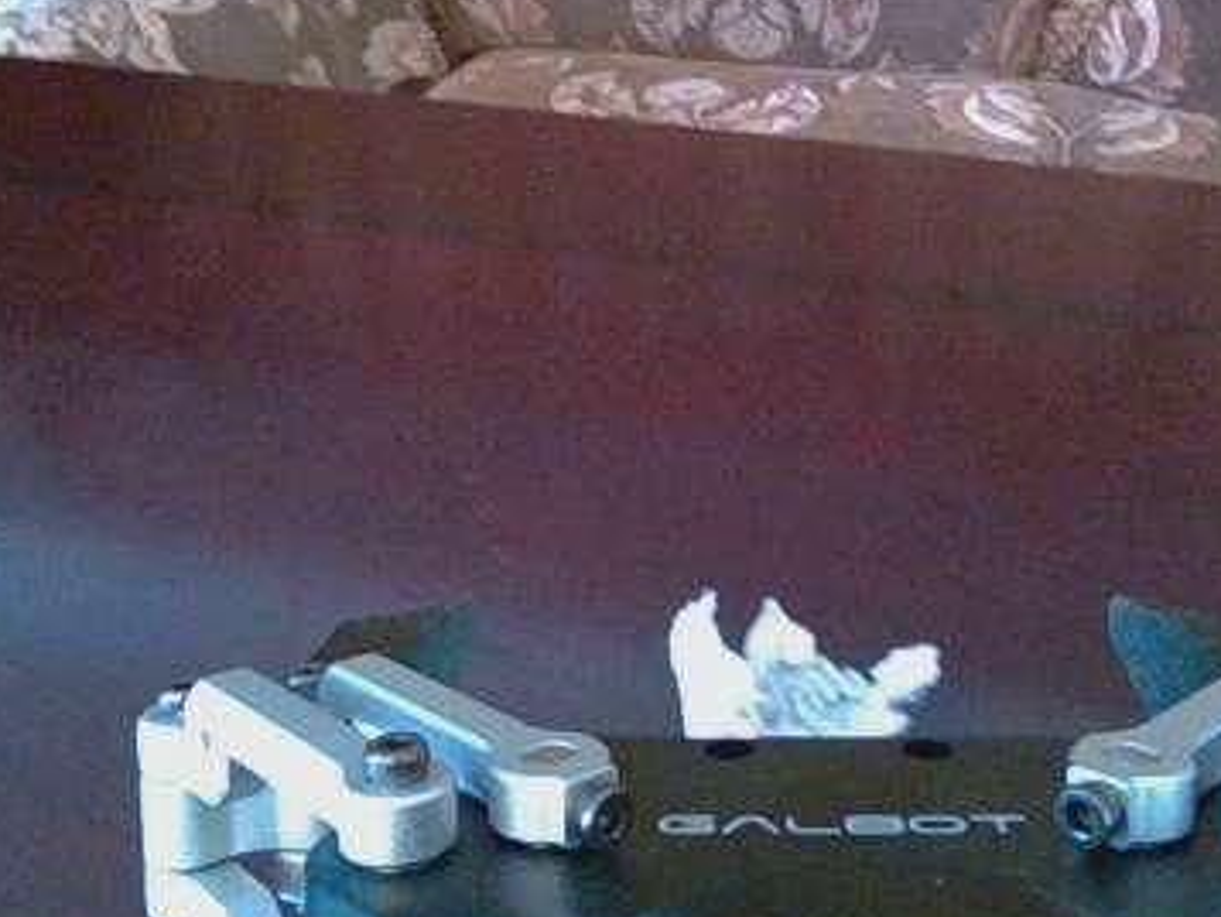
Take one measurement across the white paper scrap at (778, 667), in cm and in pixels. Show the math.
True span: about 5.1 cm
Opposite edges: (672, 667), (942, 667)
Span in the image = 942 - 672 = 270 px
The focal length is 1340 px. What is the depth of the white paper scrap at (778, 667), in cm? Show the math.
Depth = focal length * true span / span in the image = 1340 * 5.1 / 270 = 25.3 cm
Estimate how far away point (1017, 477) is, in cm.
29.9
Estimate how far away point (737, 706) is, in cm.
24.1
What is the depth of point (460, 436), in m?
0.317
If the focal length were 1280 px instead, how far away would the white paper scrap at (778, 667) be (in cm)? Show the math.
Depth = focal length * true span / span in the image = 1280 * 5.1 / 270 = 24.2 cm
